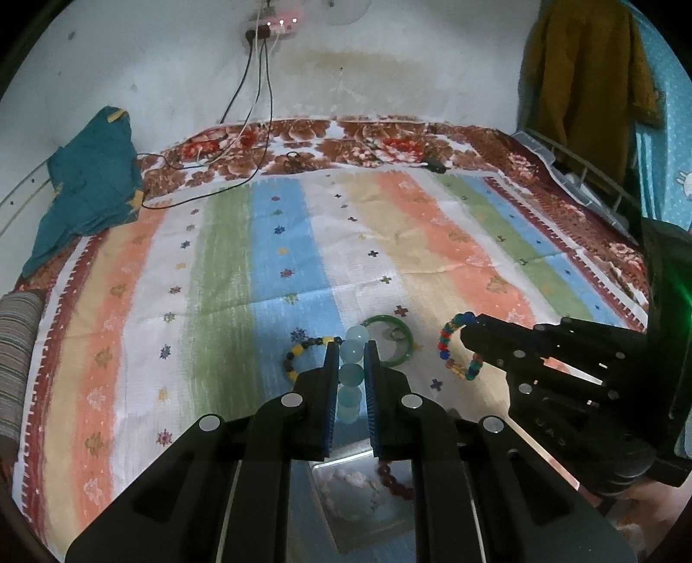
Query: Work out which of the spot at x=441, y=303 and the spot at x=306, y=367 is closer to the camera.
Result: the spot at x=306, y=367
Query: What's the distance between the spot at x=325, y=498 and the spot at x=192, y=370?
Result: 0.211 metres
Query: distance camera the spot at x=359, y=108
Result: 0.826 metres
